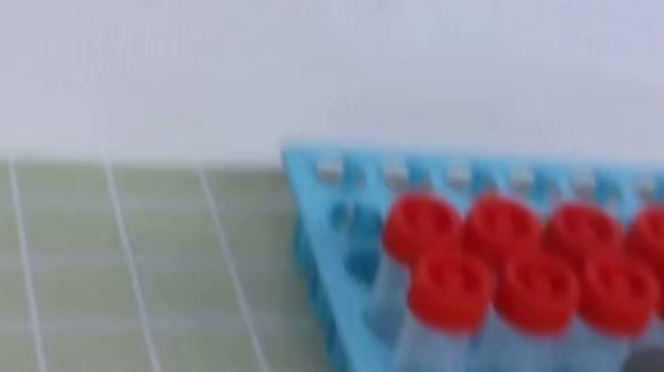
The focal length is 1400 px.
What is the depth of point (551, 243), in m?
0.546
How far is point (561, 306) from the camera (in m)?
0.521
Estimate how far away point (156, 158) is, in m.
0.781
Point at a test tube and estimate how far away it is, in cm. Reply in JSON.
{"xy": [452, 283], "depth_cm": 56.4}
